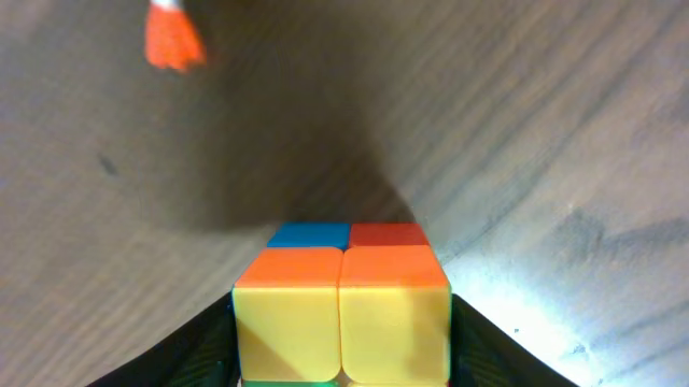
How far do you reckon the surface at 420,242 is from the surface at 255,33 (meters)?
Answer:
0.088
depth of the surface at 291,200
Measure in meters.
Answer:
0.128
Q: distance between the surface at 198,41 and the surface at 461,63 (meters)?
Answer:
0.090
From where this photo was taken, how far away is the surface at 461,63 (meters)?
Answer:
0.115
